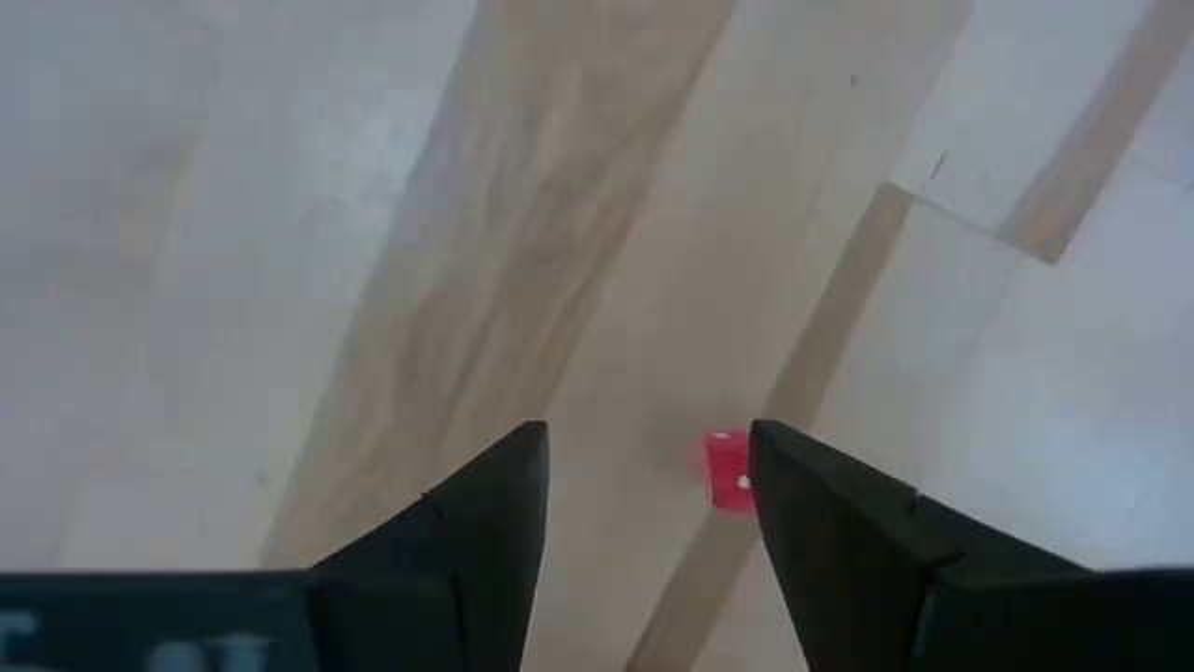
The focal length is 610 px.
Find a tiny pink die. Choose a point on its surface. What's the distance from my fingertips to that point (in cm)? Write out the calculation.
Where the fingertips would meet: pixel (657, 447), depth ≈ 11.0 cm
Tiny pink die: pixel (726, 469), depth ≈ 13.6 cm
Forward = object depth - fingertip depth = 13.6 - 11.0 = 2.6 cm
Right of the fingertips ≈ 1.8 cm
Down from the fingertips ≈ 1.0 cm
Straight-line distance = sqrt(forward^2 + right^2 + down^2) = sqrt(2.6^2 + 1.8^2 + 1.0^2) = 3.3 cm
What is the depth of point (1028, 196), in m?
0.127
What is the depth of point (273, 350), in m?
0.131
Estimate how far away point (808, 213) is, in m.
0.127
